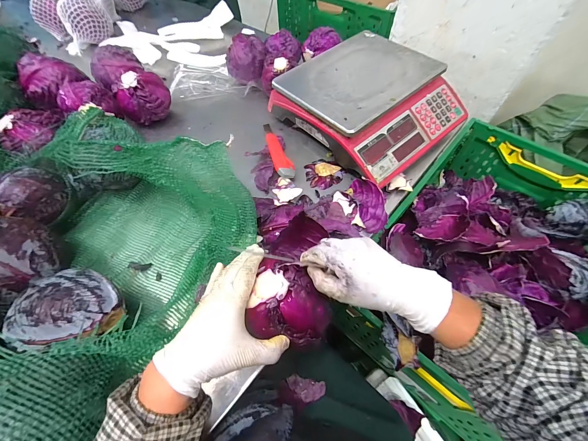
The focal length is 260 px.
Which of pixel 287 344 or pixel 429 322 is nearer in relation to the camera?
pixel 429 322

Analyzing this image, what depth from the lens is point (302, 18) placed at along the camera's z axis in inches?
47.90

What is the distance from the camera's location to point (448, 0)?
0.845 m

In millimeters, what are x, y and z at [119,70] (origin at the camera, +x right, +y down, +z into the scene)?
(-410, -352, 608)

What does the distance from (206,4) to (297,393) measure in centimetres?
132.7

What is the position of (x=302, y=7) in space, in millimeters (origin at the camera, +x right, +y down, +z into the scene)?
(40, -977, 1187)

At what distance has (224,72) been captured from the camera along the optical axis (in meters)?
0.728

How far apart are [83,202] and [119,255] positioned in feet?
0.489

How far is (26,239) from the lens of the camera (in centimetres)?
36.8

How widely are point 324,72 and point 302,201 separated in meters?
0.285

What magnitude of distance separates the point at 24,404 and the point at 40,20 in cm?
115.8

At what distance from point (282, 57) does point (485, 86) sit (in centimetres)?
80.1

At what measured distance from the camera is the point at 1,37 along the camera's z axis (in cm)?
62.3

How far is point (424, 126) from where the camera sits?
1.707 feet

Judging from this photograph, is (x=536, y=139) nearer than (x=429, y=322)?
No

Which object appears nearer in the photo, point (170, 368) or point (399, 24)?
point (170, 368)

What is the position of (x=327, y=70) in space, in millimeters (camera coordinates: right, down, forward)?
(70, -316, 546)

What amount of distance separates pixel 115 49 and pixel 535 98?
177.2 cm

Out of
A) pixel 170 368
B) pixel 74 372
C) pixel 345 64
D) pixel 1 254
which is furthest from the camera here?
pixel 345 64

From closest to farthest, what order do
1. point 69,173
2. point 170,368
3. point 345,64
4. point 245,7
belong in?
point 170,368, point 69,173, point 345,64, point 245,7

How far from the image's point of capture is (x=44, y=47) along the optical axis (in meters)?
0.841

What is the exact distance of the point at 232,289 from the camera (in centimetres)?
27.3

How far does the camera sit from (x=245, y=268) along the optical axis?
0.293 metres
